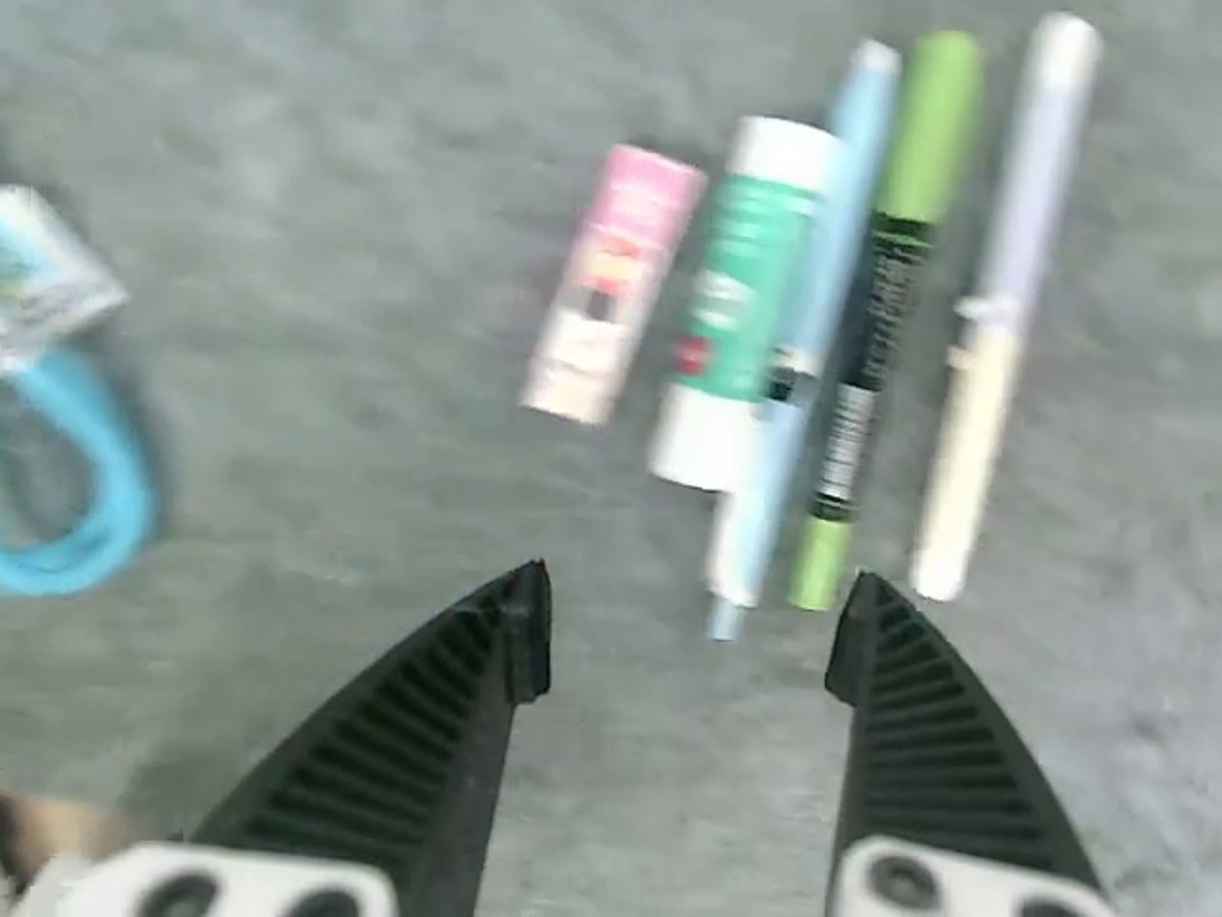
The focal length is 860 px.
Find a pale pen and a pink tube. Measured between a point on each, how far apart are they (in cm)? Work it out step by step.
Pale pen: pixel (993, 308), depth ≈ 21.1 cm
Pink tube: pixel (611, 285), depth ≈ 18.8 cm
Difference in the image plane ≈ 9.3 cm
Depth difference = 21.1 − 18.8 = 2.3 cm
Straight-line distance = √(difference in the image plane² + depth difference²) = √(9.3² + 2.3²) = 9.6 cm
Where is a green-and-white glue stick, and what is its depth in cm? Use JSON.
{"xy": [736, 295], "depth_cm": 19.1}
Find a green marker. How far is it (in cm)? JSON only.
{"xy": [888, 268], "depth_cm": 20.6}
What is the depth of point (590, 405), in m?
0.20
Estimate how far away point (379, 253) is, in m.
0.19
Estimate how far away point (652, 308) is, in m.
0.21
